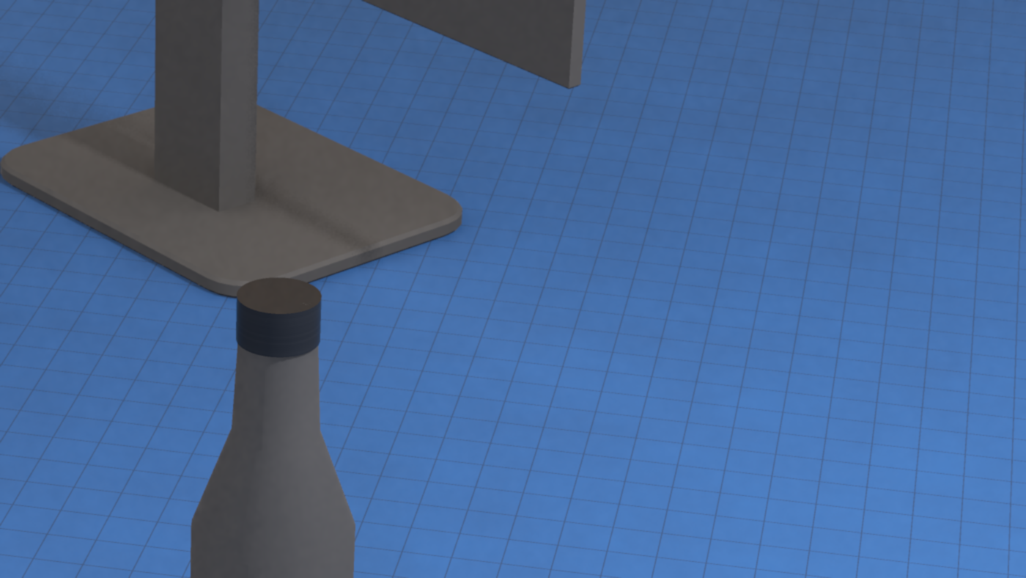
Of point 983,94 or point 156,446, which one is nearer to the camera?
point 156,446

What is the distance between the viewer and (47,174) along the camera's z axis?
182.6 cm

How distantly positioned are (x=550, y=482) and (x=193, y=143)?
0.342m

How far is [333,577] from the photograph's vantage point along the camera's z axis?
3.992 ft

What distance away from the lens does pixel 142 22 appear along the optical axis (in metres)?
2.069

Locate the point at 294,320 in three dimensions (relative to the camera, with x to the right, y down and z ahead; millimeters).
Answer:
(-76, 11, 1179)

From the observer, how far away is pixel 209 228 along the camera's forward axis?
177.3 centimetres

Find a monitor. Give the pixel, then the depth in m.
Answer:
(281, 181), 1.834 m

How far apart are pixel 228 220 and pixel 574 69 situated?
10.33 inches

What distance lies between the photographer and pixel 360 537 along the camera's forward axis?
150.4 centimetres

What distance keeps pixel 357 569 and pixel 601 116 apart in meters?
0.553

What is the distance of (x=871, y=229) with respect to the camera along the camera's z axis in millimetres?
1841

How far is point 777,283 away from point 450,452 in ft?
0.872

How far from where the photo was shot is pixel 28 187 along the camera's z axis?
5.970ft

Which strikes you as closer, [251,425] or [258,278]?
[251,425]

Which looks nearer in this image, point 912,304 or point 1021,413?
point 1021,413

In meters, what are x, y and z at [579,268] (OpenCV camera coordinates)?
(0.035, -0.011, 1.776)

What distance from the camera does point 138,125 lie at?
1.894 metres
